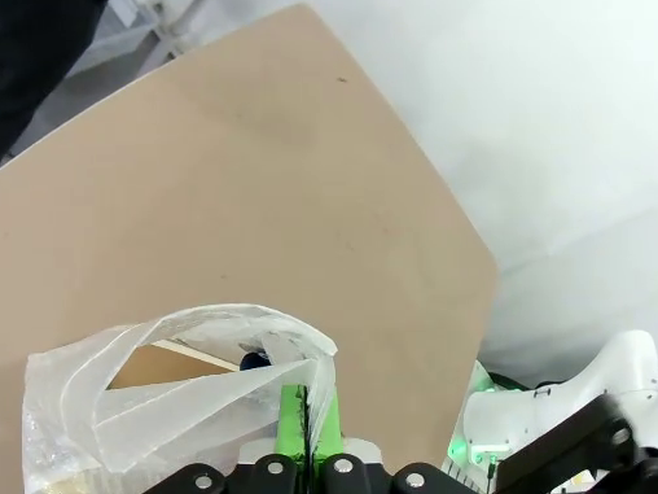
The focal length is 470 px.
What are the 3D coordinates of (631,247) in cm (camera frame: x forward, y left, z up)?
(116.8, -87.7, 1.4)

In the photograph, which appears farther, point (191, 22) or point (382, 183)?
point (191, 22)

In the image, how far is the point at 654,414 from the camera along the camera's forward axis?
0.556 meters

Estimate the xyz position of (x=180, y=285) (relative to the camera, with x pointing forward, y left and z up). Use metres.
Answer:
(0.410, 0.134, -0.034)

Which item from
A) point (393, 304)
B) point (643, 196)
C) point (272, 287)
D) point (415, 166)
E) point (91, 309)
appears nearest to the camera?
point (91, 309)

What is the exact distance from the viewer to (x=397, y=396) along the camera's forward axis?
1.839 ft

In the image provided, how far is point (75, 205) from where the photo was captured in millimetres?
362

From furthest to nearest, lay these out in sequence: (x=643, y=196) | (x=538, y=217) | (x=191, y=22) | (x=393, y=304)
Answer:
(x=191, y=22) > (x=538, y=217) > (x=643, y=196) > (x=393, y=304)

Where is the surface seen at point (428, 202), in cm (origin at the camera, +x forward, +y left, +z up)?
(76.5, -16.4, 7.4)

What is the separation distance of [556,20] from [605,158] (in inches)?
14.95

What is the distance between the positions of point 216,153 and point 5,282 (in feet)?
0.853

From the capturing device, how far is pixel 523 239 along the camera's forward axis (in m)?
1.316

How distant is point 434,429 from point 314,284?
263 millimetres

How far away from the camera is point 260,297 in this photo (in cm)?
47.0

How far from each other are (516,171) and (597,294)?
1.623ft

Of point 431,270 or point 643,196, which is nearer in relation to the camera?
point 431,270

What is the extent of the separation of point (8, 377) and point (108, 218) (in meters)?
0.163

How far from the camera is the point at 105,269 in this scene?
0.365 meters

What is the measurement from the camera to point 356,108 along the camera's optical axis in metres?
0.712

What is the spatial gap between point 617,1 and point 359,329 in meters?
0.952

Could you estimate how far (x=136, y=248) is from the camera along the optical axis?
0.391 meters

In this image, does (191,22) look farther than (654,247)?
Yes

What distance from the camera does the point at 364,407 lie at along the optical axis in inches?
20.37
